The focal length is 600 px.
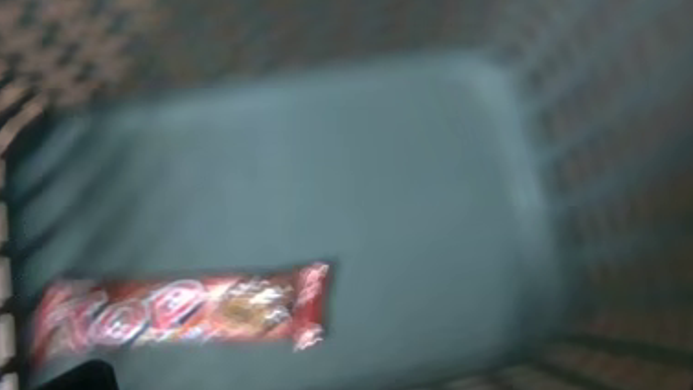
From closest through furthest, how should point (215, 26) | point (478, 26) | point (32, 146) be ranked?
point (215, 26), point (478, 26), point (32, 146)

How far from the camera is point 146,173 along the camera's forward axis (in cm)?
43.4

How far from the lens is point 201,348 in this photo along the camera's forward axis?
408mm

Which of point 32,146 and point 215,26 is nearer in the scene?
point 215,26

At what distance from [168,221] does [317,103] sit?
134 millimetres

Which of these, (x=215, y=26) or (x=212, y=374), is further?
(x=212, y=374)

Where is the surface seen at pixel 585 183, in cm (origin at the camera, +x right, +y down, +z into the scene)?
(14.1, -0.7, 34.0)

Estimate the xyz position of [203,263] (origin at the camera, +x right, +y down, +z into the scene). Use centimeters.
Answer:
(-9.7, 4.7, 42.0)

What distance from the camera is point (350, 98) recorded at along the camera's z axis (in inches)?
17.58

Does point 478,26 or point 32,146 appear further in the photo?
point 32,146

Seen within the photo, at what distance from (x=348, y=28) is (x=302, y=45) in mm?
34

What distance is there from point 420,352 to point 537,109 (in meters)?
0.180

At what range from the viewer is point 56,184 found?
0.432 m

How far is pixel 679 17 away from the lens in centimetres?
24.0

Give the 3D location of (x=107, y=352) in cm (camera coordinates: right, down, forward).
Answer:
(-15.5, 10.3, 40.6)

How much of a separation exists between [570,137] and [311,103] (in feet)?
0.623

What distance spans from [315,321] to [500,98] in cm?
20.7

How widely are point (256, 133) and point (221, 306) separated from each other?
4.91 inches

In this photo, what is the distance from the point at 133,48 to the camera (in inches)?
14.61

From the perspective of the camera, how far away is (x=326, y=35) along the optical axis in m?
0.396

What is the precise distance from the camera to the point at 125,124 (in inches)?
17.43

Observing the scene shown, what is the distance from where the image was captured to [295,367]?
402 millimetres

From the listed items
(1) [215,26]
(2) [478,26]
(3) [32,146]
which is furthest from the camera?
(3) [32,146]
